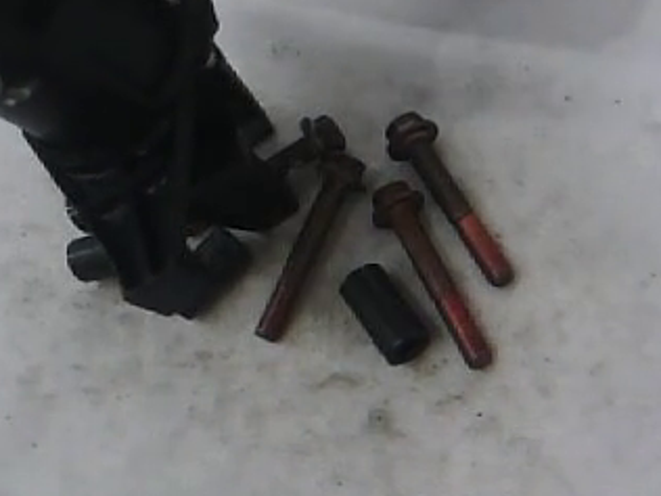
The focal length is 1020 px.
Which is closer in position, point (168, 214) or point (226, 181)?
point (168, 214)

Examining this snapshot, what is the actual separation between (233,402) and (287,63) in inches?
5.50

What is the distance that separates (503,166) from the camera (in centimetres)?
36.8

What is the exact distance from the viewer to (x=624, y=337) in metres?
0.327

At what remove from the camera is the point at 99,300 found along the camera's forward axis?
423 millimetres

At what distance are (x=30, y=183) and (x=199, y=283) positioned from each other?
11.9 centimetres

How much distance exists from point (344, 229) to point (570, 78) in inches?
3.95

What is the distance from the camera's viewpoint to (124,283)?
32.3cm

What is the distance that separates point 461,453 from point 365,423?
0.037 m

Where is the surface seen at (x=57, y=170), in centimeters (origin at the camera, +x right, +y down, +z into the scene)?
(-8.1, -2.3, 32.5)

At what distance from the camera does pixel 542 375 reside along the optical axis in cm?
33.4

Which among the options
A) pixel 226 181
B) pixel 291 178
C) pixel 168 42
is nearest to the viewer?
pixel 168 42

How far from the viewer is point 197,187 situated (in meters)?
0.348

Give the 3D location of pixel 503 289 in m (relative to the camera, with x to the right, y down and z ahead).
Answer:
(0.060, 0.014, 0.351)

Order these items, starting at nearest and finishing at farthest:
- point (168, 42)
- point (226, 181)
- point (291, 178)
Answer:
1. point (168, 42)
2. point (226, 181)
3. point (291, 178)

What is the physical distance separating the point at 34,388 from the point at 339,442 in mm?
134

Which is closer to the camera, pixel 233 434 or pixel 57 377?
pixel 233 434

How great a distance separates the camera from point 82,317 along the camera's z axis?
0.424 metres

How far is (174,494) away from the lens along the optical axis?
0.378 metres

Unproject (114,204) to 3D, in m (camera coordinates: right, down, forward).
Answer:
(-0.063, -0.013, 0.317)

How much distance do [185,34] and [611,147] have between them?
0.486 feet

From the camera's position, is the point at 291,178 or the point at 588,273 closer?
the point at 588,273

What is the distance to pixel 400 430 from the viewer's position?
1.147 ft
